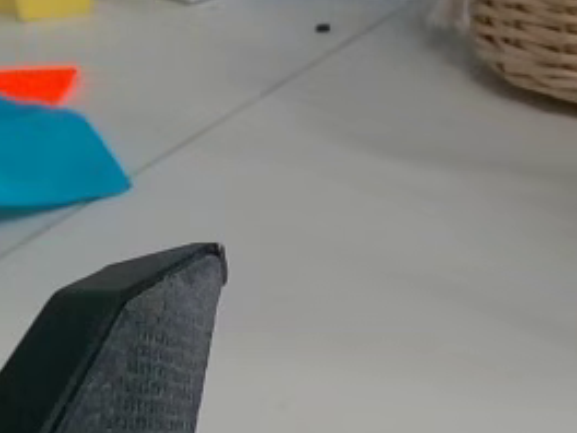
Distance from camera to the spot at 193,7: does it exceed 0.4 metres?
yes
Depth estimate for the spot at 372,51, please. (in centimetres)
about 54.3 centimetres
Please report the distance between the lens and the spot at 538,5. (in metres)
about 0.429 metres
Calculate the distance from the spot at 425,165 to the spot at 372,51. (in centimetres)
about 16.4 centimetres
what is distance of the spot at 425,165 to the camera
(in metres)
about 0.400 metres
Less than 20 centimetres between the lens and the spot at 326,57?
no
